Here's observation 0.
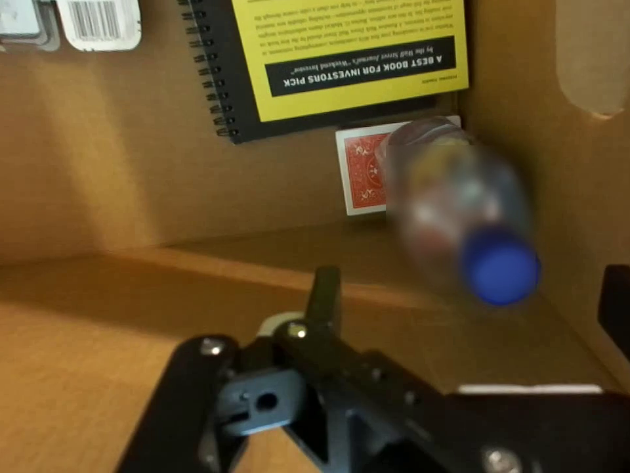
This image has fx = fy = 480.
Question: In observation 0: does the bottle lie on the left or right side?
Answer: right

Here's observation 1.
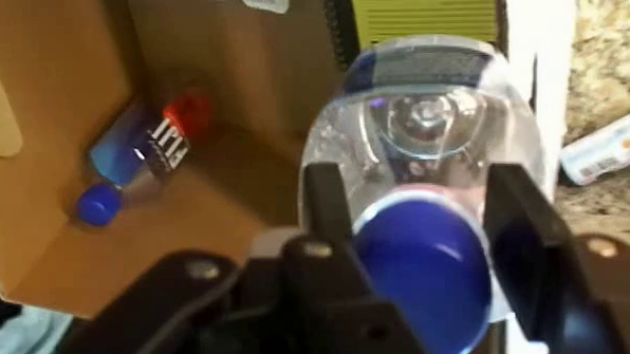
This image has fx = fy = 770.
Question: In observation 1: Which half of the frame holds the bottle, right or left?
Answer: left

